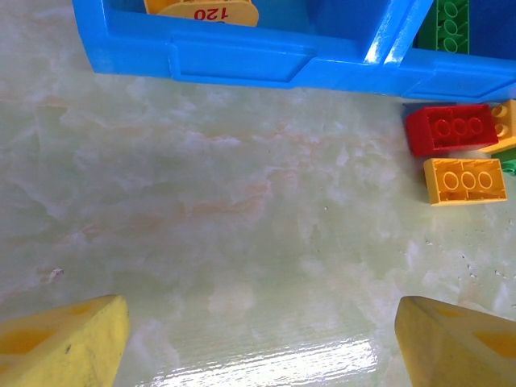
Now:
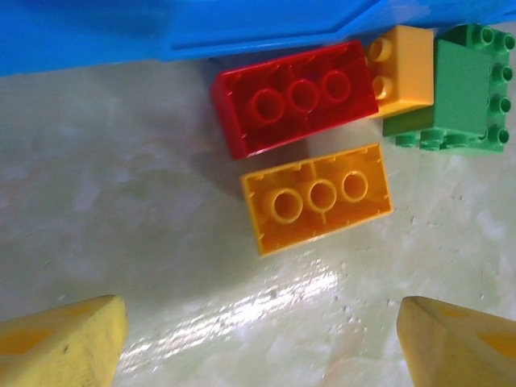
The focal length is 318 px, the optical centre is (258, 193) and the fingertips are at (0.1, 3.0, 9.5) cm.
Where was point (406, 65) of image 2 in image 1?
out of view
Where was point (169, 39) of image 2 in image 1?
[414, 86]
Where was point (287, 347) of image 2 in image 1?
[434, 280]
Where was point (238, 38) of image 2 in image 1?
[439, 92]
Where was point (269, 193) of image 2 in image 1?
[442, 171]
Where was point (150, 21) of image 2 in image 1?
[418, 74]
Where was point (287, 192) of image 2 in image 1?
[450, 174]
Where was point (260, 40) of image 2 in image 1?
[445, 95]
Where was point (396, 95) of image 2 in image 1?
[510, 134]
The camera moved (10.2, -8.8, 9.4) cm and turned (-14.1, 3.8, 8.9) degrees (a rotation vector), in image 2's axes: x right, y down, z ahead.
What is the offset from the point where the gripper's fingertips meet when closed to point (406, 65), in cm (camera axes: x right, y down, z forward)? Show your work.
Match in image 1: out of view, so can't triangulate
Depth ≈ 13.0 cm
Right of the camera ≈ 6.2 cm
Down from the camera ≈ -5.3 cm
Offset = (right, down, depth) - fingertips = (6.2, -5.3, 13.0) - (0.1, 3.0, 9.5) = (6.1, -8.3, 3.5) cm
If I closed now, would that point be between the fingertips? no
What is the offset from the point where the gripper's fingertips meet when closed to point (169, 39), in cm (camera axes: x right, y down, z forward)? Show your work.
Match in image 1: (414, 86)
Lens distortion: small
With the camera's turn undone = (414, 86) rotated by (14.1, -3.8, -8.9) degrees = (381, -31)
Disparity in x = 381 - 169 = 212 px
Pixels from centre = 381 - 258 = 123 px
Depth = (focal length · move right - pixels from centre · move ahead) / disparity = (318 · 10.2 - 123 · 9.4) / 212 = (3243.6 - 1156.2) / 212 = 2087.4 / 212 = 9.8 cm
Right of the camera = (x - centre x) · depth / focal length = (169 - 258) · 9.8 / 318 = -2.7 cm
Down from the camera = (y - centre y) · depth / focal length = (39 - 193) · 9.8 / 318 = -4.7 cm
Offset = (right, down, depth) - fingertips = (-2.7, -4.7, 9.8) - (0.1, 3.0, 9.5) = (-2.8, -7.7, 0.3) cm
If I closed now, would that point be between the fingertips? no
